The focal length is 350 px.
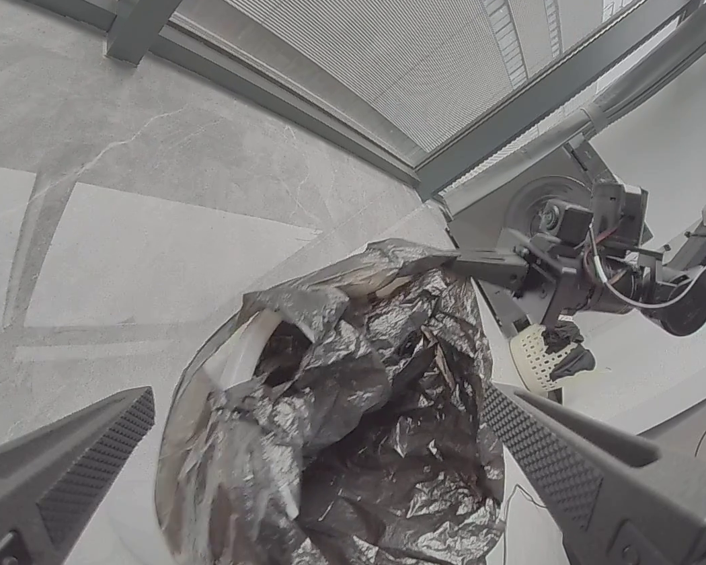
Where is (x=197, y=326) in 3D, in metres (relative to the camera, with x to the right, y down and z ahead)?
(-0.189, 0.059, 0.407)

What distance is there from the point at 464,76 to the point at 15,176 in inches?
52.39

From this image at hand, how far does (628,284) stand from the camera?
29.5 cm

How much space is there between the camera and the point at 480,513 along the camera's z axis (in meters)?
0.227

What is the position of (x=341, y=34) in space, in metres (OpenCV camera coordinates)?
(-0.018, -0.631, 0.755)

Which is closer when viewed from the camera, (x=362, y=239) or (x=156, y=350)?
(x=156, y=350)

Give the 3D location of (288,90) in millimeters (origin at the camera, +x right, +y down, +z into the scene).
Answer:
(-172, -526, 857)

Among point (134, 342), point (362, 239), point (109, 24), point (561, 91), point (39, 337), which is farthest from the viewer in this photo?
point (561, 91)

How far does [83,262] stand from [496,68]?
1443 mm

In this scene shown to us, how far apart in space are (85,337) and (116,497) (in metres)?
0.154

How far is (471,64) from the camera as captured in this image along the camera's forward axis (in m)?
1.074

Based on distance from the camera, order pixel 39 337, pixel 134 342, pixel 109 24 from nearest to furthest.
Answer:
pixel 39 337, pixel 134 342, pixel 109 24

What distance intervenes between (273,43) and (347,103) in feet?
1.182

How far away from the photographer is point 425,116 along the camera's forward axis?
49.33 inches

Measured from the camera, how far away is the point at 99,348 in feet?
0.973

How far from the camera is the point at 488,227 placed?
165.6 centimetres

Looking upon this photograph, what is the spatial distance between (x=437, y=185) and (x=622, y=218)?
1.431 meters

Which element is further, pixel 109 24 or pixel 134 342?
pixel 109 24

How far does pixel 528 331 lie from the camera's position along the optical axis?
5.228 feet

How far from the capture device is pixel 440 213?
6.015 feet

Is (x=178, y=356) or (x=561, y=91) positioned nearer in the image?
(x=178, y=356)

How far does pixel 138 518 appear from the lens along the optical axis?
0.256 metres

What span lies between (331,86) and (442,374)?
0.919 meters
